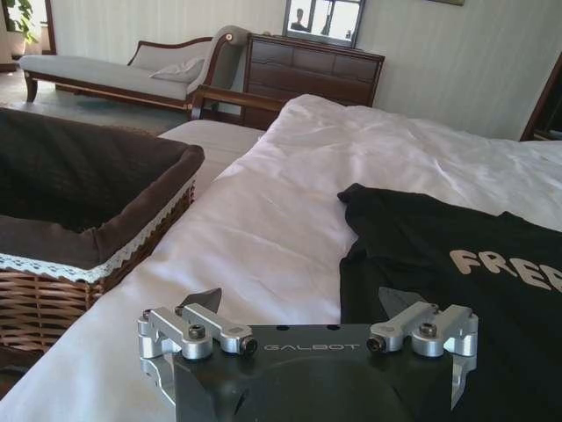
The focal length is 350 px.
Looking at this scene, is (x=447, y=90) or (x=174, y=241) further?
(x=447, y=90)

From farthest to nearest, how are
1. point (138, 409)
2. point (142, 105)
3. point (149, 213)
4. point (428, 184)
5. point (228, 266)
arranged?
point (142, 105), point (428, 184), point (149, 213), point (228, 266), point (138, 409)

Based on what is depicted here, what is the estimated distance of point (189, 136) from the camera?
1.329m

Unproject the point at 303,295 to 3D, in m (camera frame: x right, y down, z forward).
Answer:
(0.019, 0.073, 0.316)

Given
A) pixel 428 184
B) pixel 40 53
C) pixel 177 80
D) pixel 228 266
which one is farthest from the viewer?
pixel 40 53

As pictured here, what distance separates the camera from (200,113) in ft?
5.360

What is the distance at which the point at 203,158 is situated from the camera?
1.768 ft

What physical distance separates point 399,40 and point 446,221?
3.002 meters

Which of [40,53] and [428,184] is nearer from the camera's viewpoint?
[428,184]

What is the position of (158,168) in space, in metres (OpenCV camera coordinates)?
(-0.199, -0.075, 0.557)

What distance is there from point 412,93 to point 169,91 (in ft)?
6.985

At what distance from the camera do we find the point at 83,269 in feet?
0.978

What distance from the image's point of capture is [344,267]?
0.376 metres

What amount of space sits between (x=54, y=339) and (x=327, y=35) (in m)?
3.236

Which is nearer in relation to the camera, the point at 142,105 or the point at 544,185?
the point at 544,185

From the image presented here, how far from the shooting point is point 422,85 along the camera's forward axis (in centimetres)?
312.8

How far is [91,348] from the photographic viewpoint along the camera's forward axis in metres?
0.217

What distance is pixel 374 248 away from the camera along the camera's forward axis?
40.2 cm

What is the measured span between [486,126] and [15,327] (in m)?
3.707

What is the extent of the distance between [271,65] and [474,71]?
5.890 ft

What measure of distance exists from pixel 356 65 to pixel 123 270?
278.8cm

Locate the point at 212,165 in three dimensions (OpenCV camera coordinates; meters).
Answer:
(-0.217, -0.154, 1.084)

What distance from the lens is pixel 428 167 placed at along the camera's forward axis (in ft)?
2.679
